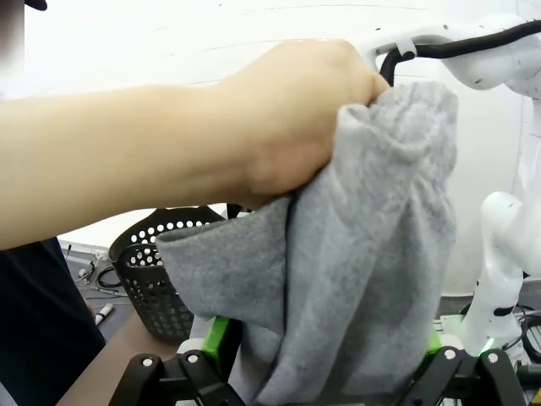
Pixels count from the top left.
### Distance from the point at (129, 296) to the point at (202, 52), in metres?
Around 1.544 metres

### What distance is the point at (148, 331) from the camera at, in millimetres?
Around 566 millimetres

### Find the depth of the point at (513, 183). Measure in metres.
Around 1.463 metres

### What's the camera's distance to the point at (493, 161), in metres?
Around 1.451 metres

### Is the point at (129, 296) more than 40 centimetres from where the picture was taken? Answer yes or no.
Yes

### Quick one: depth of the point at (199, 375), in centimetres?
Around 8.2 centimetres

